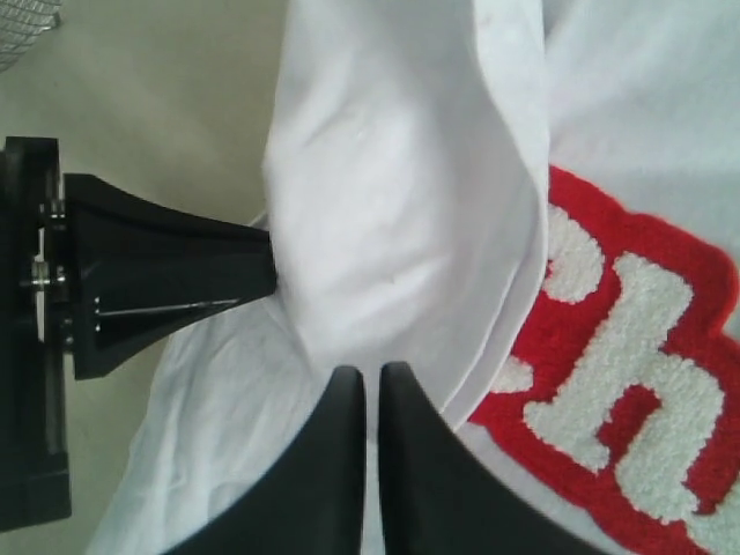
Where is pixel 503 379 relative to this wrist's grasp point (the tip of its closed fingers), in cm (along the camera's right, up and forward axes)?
(4.3, -0.7, 6.4)

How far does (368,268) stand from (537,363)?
6.4cm

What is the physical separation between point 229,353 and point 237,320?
1.3cm

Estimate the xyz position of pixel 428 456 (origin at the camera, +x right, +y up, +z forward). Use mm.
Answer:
(9, -29, 82)

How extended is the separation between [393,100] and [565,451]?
12.6 cm

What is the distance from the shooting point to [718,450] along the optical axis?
0.520 feet

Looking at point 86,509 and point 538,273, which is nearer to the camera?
point 538,273

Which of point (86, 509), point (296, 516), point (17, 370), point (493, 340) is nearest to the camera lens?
point (296, 516)

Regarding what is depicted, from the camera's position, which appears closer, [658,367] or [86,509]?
[658,367]

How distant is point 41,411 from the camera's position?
0.15 meters

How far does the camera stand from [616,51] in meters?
0.17

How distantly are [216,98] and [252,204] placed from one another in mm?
51

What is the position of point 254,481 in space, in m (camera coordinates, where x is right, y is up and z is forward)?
(-0.043, -0.088, 0.220)

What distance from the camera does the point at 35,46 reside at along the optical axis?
0.999ft

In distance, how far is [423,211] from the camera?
0.20 m

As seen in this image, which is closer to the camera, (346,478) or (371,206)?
(346,478)

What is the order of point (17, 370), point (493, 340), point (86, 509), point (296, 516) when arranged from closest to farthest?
point (296, 516) → point (17, 370) → point (493, 340) → point (86, 509)

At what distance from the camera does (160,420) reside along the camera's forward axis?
0.791ft

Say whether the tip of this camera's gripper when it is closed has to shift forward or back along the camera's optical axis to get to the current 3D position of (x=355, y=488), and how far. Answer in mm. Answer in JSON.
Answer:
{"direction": "back", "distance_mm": 46}

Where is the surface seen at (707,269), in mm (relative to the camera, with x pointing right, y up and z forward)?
(96, -5, 162)

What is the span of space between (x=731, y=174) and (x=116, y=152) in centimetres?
25.0

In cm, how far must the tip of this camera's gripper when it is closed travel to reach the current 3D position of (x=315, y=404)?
9.7

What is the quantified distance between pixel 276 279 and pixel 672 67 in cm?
14.0

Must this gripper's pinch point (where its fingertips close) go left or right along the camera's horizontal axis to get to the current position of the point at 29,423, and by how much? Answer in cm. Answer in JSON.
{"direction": "left", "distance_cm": 8.6}

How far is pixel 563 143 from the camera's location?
179 millimetres

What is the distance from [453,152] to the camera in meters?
0.19

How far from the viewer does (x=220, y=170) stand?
24.6cm
